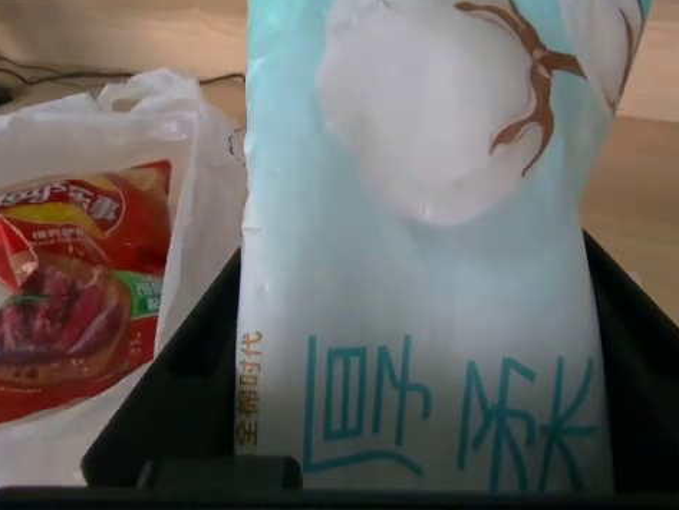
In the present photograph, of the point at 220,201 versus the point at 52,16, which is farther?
the point at 52,16

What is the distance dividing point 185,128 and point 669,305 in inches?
13.93

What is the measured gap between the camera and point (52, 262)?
247 millimetres

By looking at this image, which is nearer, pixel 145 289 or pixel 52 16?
pixel 145 289

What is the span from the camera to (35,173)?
0.37 metres

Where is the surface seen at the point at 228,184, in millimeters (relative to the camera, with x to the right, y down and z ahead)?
(-65, -42, 288)

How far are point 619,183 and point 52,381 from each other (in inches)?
15.67

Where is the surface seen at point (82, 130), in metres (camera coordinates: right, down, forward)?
(-0.195, -0.096, 0.375)

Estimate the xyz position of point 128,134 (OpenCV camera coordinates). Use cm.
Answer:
(-16.4, -9.5, 38.3)

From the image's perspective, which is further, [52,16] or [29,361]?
[52,16]

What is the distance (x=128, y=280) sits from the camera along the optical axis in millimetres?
264

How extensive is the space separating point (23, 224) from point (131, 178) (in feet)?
0.33

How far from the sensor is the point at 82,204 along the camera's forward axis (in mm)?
292

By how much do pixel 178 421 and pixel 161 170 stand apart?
13.88 inches

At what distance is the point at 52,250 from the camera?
9.88 inches

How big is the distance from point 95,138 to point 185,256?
197 millimetres

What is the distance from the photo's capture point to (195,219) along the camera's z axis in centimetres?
26.1

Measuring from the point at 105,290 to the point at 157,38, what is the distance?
0.63 meters

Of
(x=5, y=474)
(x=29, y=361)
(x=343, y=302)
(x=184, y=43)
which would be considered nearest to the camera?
(x=343, y=302)

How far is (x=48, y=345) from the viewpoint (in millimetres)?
241

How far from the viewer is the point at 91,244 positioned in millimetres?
271

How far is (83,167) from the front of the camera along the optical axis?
38.4 cm

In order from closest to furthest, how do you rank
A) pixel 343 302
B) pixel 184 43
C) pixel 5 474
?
pixel 343 302 < pixel 5 474 < pixel 184 43
